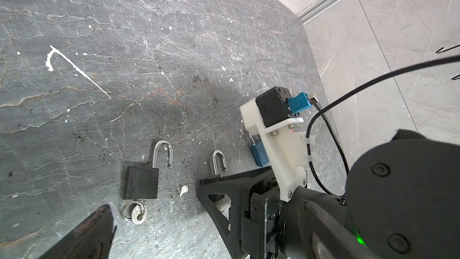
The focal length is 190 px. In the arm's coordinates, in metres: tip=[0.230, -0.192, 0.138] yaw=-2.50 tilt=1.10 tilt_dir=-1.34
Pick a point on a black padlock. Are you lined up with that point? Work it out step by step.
Black padlock: at (142, 178)
Going straight down, the gripper lands at: (123, 219)
Error right in the image ~ 0.009 m
Error up in the image ~ 0.034 m
Image right, in the arm's axes = (cos(yaw), sin(yaw)) = (cos(-2.50), sin(-2.50)) = (-0.801, -0.598)
Image up, in the arm's axes = (-sin(yaw), cos(yaw)) = (0.598, -0.801)
Move = error right * image right + error up * image up = 0.009 * (-0.801, -0.598) + 0.034 * (0.598, -0.801) = (0.013, -0.033) m
Target = tip + move = (0.230, -0.192) + (0.013, -0.033) = (0.243, -0.225) m
Distance to move = sqrt(0.013**2 + (-0.033)**2) = 0.035 m
Lined up (within 0.02 m)? 0.035 >= 0.02, so no
